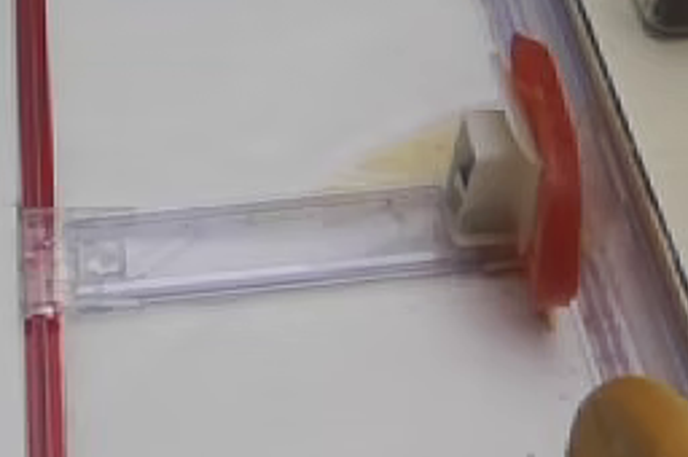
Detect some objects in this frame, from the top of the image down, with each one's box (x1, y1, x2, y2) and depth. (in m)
1. red plastic piece: [508, 35, 583, 312]; 0.358 m
2. clear plastic rail: [22, 183, 516, 315]; 0.412 m

